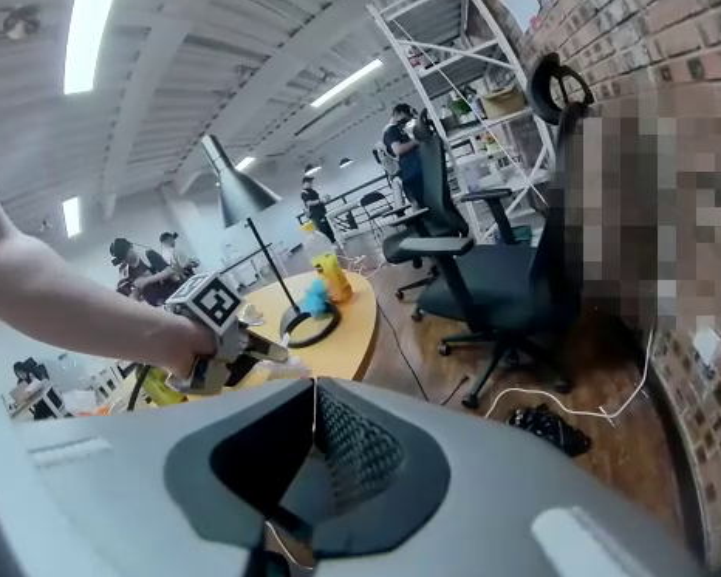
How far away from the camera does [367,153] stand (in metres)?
4.452

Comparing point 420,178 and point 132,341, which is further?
point 420,178

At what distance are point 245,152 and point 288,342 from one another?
546.9 cm

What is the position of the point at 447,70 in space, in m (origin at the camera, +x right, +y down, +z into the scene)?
(0.627, -1.343, 1.108)

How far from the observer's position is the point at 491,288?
84.0cm

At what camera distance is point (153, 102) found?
60.68 inches

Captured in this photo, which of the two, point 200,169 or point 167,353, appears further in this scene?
point 200,169

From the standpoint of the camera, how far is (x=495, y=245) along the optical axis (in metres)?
1.107

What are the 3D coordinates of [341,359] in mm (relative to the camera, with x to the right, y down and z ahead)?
(-30, 119, 384)

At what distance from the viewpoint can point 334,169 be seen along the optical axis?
466.1 cm

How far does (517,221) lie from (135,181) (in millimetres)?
5801

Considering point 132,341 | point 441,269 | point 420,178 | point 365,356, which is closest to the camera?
point 132,341

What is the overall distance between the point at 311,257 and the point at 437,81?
1.586 m

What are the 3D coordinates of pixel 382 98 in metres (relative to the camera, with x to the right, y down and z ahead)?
(0.629, -3.895, 3.974)

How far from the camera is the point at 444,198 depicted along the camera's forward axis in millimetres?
1373

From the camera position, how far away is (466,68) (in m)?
1.164

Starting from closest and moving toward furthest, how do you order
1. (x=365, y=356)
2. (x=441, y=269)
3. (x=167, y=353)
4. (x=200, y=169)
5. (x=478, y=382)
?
(x=167, y=353) < (x=365, y=356) < (x=441, y=269) < (x=478, y=382) < (x=200, y=169)

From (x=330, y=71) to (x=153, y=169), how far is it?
11.896ft

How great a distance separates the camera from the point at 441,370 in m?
1.217

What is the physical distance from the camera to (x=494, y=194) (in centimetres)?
97.9

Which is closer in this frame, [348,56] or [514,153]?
[514,153]

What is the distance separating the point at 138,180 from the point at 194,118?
72.20 inches

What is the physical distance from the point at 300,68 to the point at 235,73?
0.870 meters
